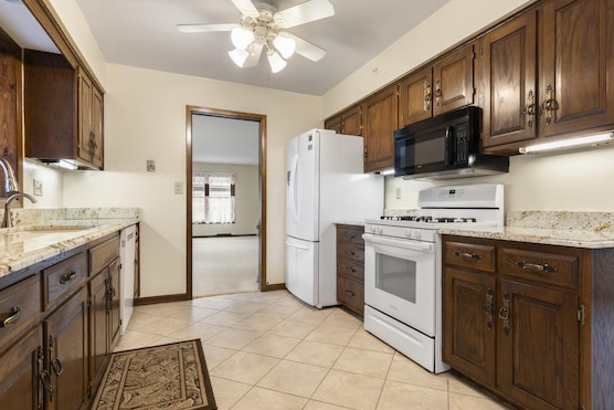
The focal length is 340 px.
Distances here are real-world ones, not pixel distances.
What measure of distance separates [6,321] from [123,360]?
164cm

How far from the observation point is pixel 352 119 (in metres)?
3.65

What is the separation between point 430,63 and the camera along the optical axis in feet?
8.26

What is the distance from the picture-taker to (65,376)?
1265mm

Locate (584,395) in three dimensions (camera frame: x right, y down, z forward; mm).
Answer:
(1090, 745, 1255)

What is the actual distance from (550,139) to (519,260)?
70 centimetres

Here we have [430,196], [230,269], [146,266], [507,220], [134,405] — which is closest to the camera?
[134,405]

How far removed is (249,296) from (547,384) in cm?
288

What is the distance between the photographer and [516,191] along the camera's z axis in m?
2.12

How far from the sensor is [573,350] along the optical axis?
50.8 inches

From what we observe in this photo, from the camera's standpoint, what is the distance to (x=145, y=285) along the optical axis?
351cm

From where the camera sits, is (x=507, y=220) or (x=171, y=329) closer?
(x=507, y=220)

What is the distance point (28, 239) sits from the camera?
139 centimetres

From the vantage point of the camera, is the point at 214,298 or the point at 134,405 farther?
the point at 214,298

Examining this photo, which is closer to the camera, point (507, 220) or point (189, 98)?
point (507, 220)

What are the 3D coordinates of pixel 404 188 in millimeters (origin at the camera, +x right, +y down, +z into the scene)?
(951, -159, 3209)

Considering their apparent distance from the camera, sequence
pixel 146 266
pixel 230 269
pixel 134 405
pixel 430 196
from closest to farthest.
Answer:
1. pixel 134 405
2. pixel 430 196
3. pixel 146 266
4. pixel 230 269

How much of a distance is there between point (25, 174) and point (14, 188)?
2.30ft

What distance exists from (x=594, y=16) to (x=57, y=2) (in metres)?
2.85

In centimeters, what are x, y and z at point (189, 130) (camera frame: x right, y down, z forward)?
(-126, -79, 368)

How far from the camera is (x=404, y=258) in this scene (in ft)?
7.21

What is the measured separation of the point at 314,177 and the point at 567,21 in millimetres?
2135

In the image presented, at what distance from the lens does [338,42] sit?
9.51 ft
